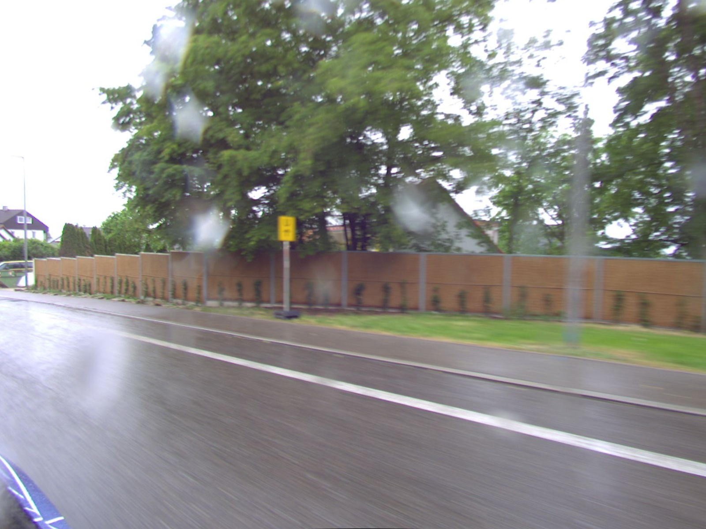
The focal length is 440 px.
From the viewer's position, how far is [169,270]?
17.1m

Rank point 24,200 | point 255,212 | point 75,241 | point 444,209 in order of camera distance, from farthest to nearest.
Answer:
point 75,241 → point 24,200 → point 444,209 → point 255,212

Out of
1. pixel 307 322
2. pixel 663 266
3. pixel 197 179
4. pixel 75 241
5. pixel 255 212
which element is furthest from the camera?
pixel 75 241

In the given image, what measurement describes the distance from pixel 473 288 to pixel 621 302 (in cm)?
399

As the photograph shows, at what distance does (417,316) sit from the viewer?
11.6 m

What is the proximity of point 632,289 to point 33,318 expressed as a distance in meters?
17.7

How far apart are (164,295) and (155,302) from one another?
430 millimetres

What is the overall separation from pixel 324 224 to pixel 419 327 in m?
7.01

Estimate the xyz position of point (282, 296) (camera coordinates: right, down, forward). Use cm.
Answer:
(-233, 102, 1470)

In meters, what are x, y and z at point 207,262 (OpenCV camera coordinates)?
(-5.00, -0.08, 15.34)

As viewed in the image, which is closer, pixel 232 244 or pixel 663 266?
pixel 663 266

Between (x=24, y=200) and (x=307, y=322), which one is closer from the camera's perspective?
(x=307, y=322)

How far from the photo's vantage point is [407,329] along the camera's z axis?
893cm

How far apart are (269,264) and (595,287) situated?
1002 centimetres

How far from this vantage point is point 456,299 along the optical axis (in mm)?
13271

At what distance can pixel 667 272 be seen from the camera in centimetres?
1132

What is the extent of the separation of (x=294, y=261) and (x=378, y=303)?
3.10m

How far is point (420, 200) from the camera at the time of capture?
13.2m

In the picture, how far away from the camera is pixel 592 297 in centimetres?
1230

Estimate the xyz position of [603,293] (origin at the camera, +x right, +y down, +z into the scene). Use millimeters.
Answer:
(7076, 796, 12214)

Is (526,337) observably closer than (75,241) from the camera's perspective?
Yes

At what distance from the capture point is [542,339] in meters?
7.58

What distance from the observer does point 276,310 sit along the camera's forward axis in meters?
13.6
